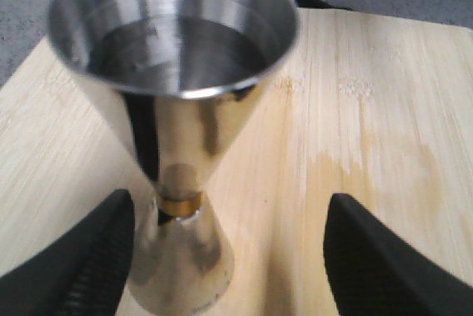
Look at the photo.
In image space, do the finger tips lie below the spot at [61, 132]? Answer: Yes.
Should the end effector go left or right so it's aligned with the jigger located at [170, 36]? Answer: The jigger located at [170, 36] is positioned to the gripper's left.
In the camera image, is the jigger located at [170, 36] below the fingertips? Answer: No.
